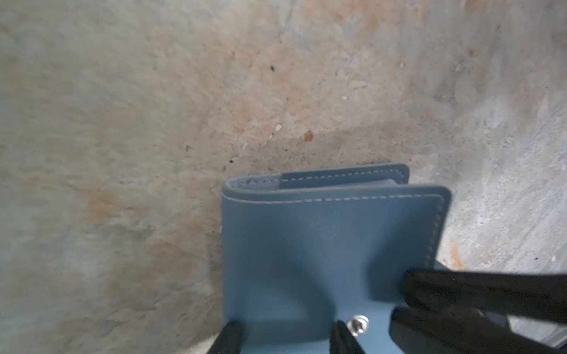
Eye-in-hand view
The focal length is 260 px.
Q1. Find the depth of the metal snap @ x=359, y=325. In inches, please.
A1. about 3.7 in

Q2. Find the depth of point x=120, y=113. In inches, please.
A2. about 2.8 in

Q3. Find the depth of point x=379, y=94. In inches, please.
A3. about 4.0 in

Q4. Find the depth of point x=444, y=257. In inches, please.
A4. about 5.8 in

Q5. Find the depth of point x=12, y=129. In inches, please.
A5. about 2.5 in

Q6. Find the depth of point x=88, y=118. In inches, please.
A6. about 2.7 in

